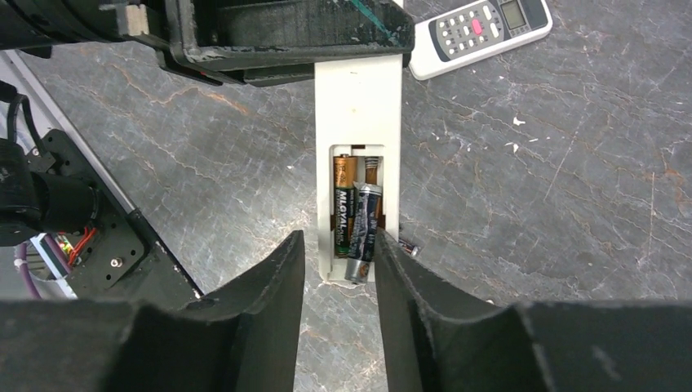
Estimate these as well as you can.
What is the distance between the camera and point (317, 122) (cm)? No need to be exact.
Approx. 15 cm
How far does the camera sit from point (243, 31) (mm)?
Approx. 130 mm
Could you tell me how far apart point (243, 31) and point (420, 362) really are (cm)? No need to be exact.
Approx. 12 cm
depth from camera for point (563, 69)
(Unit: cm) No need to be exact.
Approx. 33 cm
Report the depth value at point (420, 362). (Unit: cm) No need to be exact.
Approx. 6 cm
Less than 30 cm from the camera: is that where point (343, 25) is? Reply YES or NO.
YES
